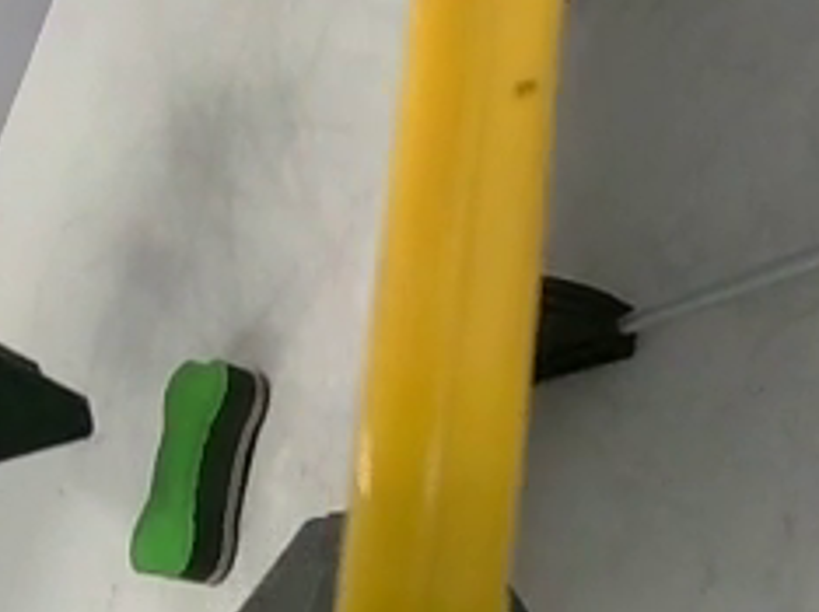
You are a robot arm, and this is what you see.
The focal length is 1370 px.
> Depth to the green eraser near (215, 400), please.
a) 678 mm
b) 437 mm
b
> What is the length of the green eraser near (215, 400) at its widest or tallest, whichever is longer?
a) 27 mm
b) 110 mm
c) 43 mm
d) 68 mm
d
